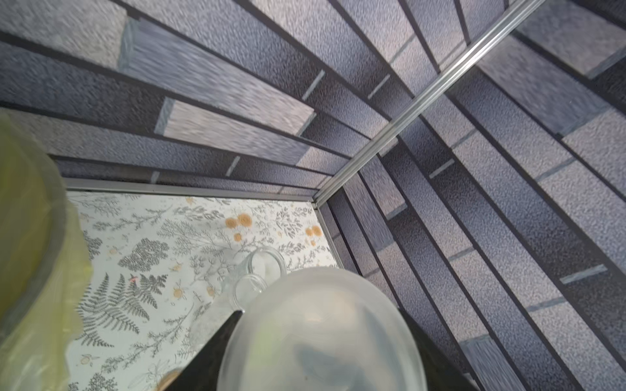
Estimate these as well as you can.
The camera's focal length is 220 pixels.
depth margin point 80,251 over point 435,362 = 10.8 centimetres.
depth to point 275,153 = 60.3 centimetres.
depth to point 484,78 = 56.8 centimetres.
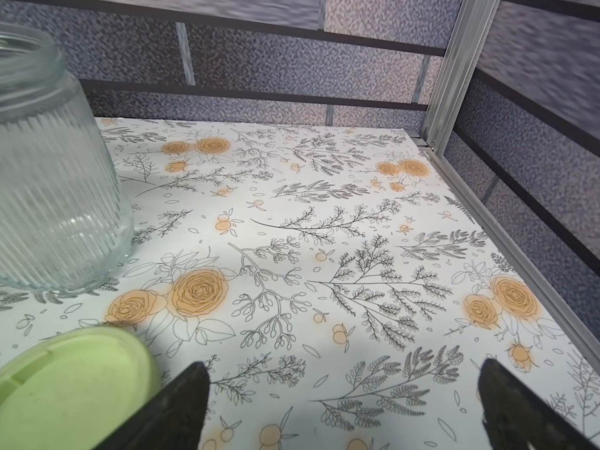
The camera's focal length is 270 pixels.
depth margin point 231,9 over point 448,400 = 20.6 centimetres.
depth to point 572,84 = 24.9 centimetres.
depth to point 84,243 = 18.6 centimetres.
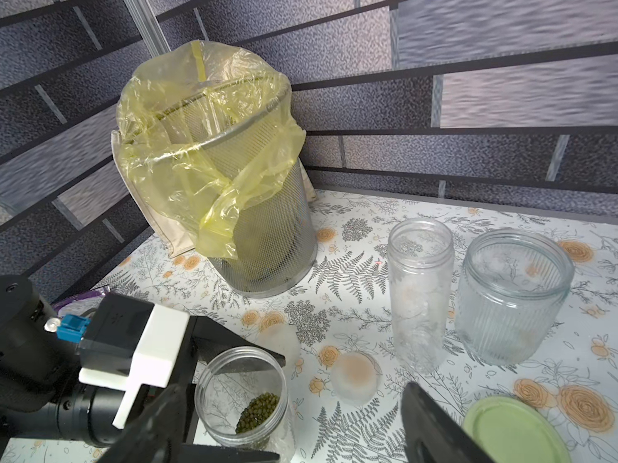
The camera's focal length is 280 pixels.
depth margin point 425,159 over point 523,119 = 10.9 centimetres.
depth to point 6,155 = 48.4 centimetres.
depth to point 535,160 = 47.2 centimetres.
